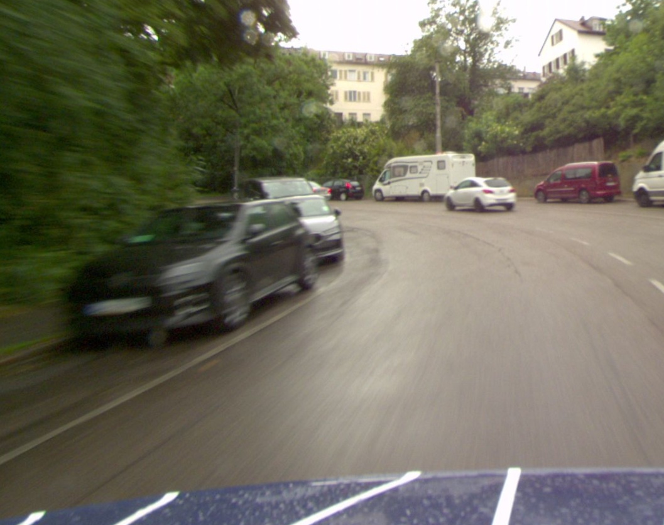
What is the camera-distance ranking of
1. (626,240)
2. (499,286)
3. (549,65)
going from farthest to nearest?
(549,65)
(626,240)
(499,286)

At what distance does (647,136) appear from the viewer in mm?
25383

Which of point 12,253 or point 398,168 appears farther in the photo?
point 398,168

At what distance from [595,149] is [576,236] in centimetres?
1805

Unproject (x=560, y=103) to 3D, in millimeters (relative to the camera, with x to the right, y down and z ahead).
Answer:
(14359, -9944, 33404)

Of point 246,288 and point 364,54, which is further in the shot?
point 364,54

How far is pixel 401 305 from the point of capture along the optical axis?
8211 millimetres

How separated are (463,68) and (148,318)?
69.5 metres

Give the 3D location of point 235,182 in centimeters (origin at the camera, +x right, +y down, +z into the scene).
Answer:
(-752, -717, 5477)

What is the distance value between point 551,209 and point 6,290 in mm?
18597

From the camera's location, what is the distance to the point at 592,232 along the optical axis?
1399 cm

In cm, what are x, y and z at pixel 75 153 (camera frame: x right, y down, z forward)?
(-411, -196, 1160)

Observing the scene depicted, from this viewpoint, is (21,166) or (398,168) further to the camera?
(398,168)

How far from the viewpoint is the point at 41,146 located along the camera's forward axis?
10619 millimetres

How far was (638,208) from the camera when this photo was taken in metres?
19.4

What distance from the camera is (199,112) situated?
44858mm

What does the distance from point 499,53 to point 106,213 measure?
228 feet

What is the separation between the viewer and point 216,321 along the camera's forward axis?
283 inches

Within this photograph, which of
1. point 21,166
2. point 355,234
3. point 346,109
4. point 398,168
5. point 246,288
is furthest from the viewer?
point 346,109

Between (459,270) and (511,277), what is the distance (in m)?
1.56

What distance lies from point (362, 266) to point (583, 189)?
15.8 m

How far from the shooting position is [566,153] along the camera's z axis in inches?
1220

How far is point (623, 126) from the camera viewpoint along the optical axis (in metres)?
25.7
